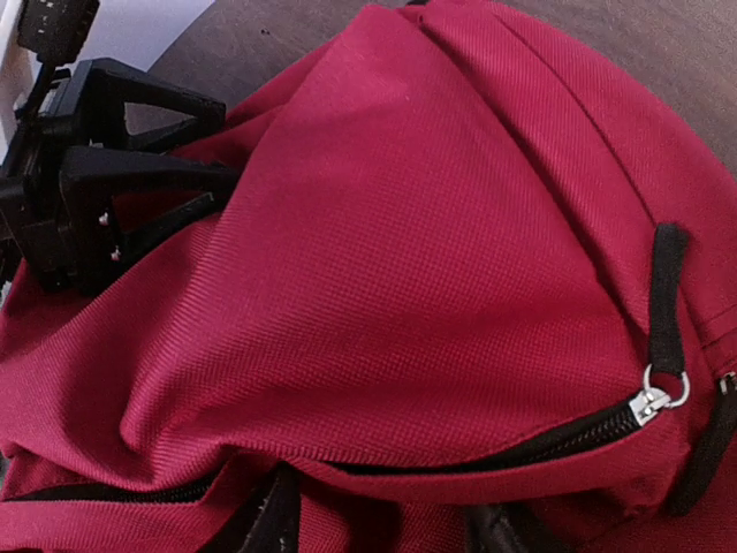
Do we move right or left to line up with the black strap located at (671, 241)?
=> Right
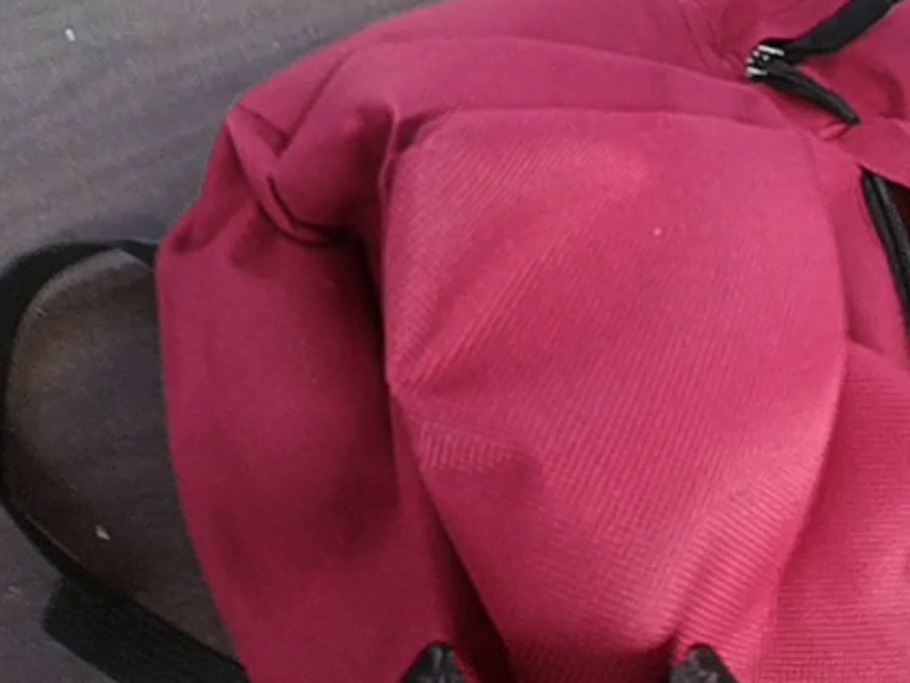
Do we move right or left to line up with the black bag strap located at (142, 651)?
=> Left
